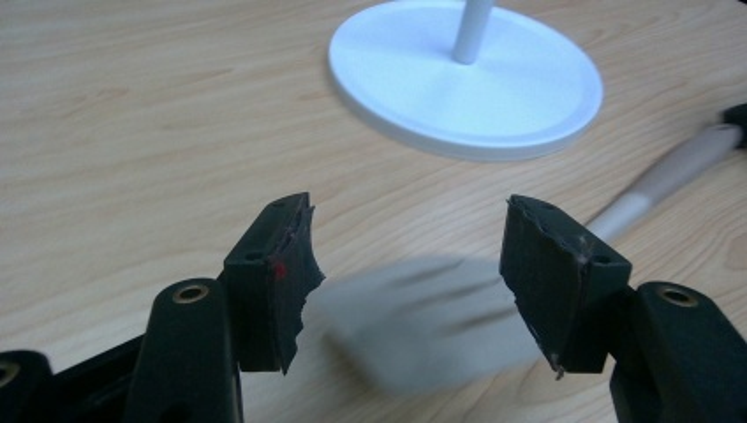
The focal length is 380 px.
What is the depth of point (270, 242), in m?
0.08
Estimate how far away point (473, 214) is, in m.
0.21
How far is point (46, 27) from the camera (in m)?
0.30
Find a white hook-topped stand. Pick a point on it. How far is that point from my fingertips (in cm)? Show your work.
Where the fingertips would meet: at (408, 233), depth ≈ 11.2 cm
White hook-topped stand: at (462, 78), depth ≈ 27.9 cm
Ahead = object depth - fingertip depth = 27.9 - 11.2 = 16.7 cm
Right of the fingertips ≈ 5.6 cm
Down from the fingertips ≈ -10.4 cm
Distance = √(ahead² + right² + down²) = √(16.7² + 5.6² + (-10.4)²) = 20.5 cm
